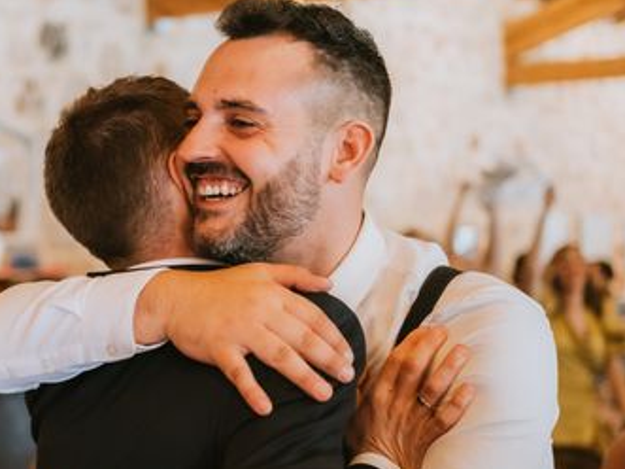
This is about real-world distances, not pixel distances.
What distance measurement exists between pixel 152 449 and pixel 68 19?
5333 millimetres

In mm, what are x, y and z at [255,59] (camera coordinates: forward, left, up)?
(1485, 71, 218)

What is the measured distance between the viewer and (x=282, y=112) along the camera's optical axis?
4.86ft

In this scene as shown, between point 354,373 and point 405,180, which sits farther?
point 405,180

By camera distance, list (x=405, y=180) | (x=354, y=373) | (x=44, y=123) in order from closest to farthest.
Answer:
1. (x=354, y=373)
2. (x=44, y=123)
3. (x=405, y=180)

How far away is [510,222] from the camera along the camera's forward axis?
10.3 metres

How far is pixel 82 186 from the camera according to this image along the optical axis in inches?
53.0

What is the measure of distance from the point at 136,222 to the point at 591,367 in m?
4.07

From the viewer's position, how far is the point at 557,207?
11064 millimetres

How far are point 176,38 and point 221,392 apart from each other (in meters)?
5.81

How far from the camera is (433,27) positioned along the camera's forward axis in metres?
9.19

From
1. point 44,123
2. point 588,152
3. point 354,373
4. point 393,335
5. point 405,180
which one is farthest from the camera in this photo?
point 588,152

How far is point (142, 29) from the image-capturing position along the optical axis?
662 centimetres

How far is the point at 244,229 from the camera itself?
1.43 metres

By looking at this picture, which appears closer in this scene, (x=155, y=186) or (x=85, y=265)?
(x=155, y=186)

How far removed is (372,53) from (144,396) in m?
0.61

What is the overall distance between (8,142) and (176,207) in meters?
4.53

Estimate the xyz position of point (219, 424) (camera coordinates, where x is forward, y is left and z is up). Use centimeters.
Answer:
(116, 9, -19)

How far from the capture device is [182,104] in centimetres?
144

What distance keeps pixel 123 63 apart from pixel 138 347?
5.46 meters

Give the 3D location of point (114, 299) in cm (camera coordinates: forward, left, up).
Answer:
(126, 21, -7)

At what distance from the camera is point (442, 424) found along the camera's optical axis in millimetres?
1246

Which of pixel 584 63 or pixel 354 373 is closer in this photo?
pixel 354 373
